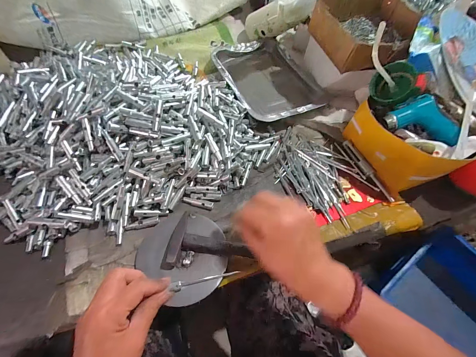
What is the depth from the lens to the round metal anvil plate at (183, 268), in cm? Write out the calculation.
Opposite edges: (178, 213), (178, 307)
Real size parallel to the image plane ≈ 13.7 cm
Size in the image = 307 - 213 = 94 px
Focal length ≈ 240 px
Distance from the camera = focal length * real size / size in the image = 240 * 13.7 / 94 = 35.0 cm
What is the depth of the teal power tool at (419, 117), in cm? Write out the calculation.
Opposite edges: (387, 114), (459, 133)
Real size parallel to the image plane ≈ 12.1 cm
Size in the image = sqrt((459 - 387)^2 + (133 - 114)^2) = 74 px
Distance from the camera = focal length * real size / size in the image = 240 * 12.1 / 74 = 39.2 cm
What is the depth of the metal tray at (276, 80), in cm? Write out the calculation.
Opposite edges: (211, 55), (326, 103)
Real size parallel to the image plane ≈ 28.3 cm
Size in the image = sqrt((326 - 211)^2 + (103 - 55)^2) = 125 px
Distance from the camera = focal length * real size / size in the image = 240 * 28.3 / 125 = 54.3 cm
